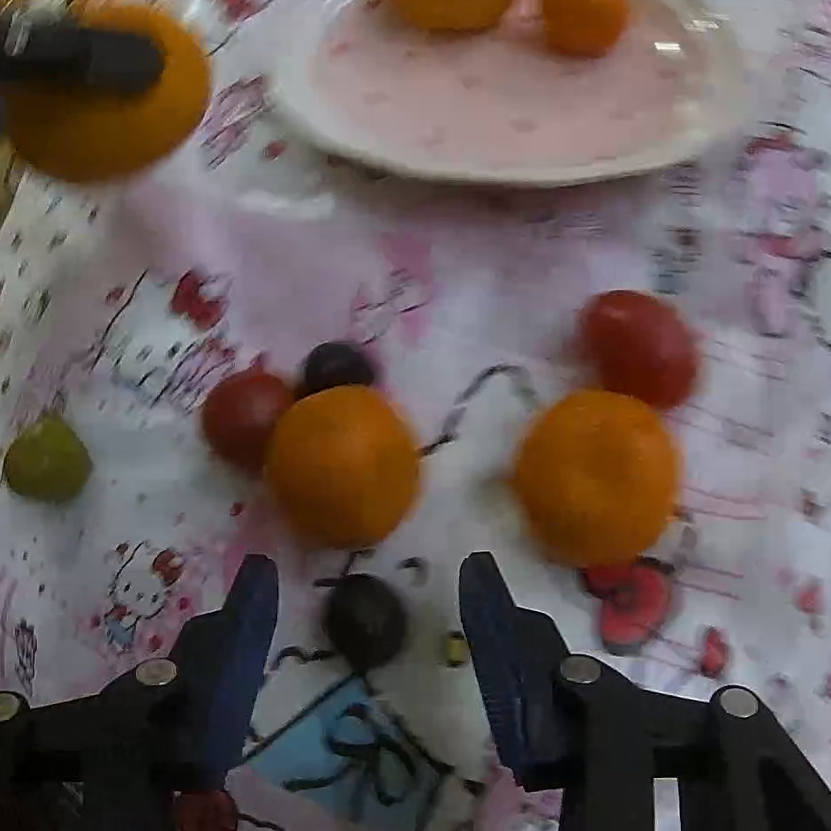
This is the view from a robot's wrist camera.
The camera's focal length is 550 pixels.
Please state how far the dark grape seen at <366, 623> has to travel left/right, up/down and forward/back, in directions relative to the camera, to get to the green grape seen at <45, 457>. left by 10.7 centimeters, then up by 3.9 centimeters, then forward by 2.9 centimeters
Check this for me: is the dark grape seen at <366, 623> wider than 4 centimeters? nope
